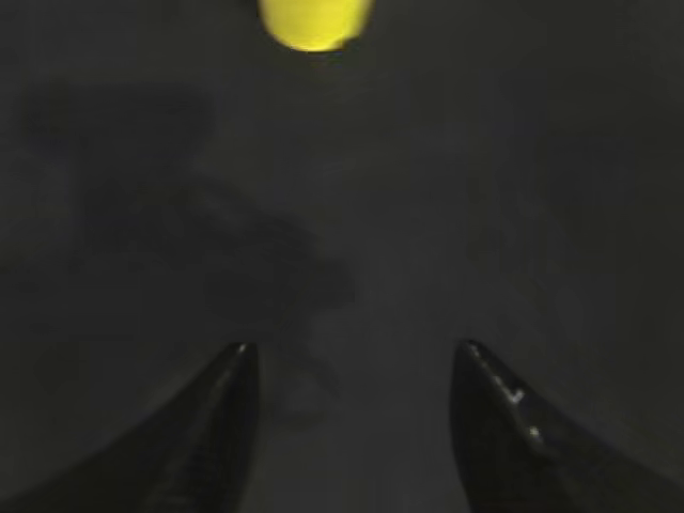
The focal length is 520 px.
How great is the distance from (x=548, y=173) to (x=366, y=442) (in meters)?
0.162

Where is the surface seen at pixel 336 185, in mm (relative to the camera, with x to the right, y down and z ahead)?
(-3, -27, 263)

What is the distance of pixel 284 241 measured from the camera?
257 millimetres

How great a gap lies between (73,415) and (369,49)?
226 mm

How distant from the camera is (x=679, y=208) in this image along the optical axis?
27.4 centimetres

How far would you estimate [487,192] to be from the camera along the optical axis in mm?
268

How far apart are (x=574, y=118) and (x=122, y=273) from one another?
9.46 inches

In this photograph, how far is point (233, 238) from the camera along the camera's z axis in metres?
0.255

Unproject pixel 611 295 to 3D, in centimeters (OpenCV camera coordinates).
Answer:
(13.5, 2.8, 26.5)

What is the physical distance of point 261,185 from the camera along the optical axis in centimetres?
26.0

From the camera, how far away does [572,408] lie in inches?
10.08

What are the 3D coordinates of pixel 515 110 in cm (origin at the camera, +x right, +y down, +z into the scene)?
(9.0, -6.7, 27.5)

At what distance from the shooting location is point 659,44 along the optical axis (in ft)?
0.938

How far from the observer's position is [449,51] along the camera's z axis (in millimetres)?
277

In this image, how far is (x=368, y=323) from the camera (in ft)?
0.834

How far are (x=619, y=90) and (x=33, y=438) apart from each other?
0.333m

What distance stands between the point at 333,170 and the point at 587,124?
13.5 cm

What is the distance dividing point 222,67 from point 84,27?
0.070 meters
